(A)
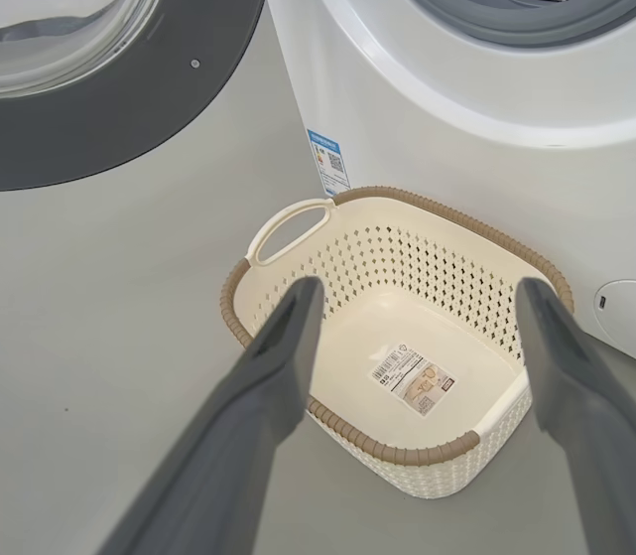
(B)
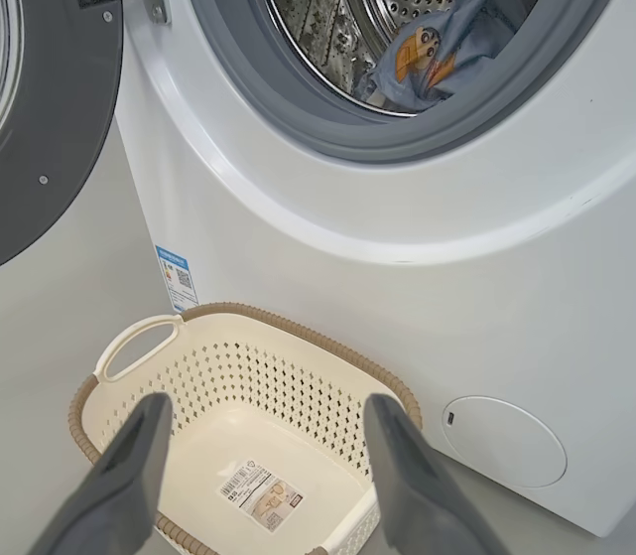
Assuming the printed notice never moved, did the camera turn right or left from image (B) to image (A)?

left

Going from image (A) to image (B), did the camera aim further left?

no

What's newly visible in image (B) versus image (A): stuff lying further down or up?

up

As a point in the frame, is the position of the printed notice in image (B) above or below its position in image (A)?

below

